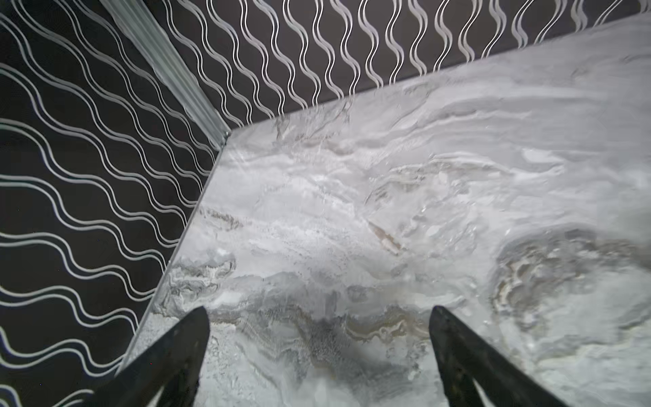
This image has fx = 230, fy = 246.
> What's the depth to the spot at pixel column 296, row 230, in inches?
The camera is 11 inches from the spot at pixel column 296, row 230.
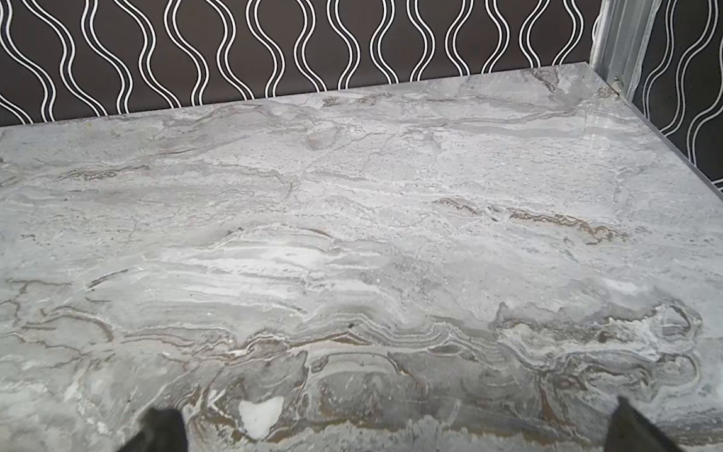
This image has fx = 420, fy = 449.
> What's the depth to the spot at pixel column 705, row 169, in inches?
The camera is 14 inches from the spot at pixel column 705, row 169.
